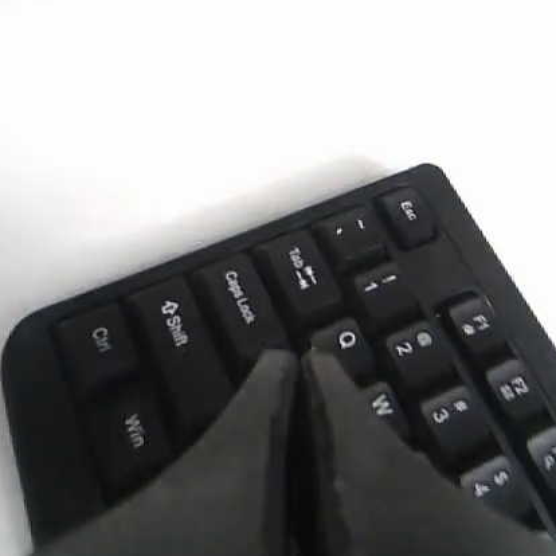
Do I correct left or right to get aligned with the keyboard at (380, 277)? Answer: right
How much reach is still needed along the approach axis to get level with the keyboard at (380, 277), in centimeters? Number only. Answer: 7.1
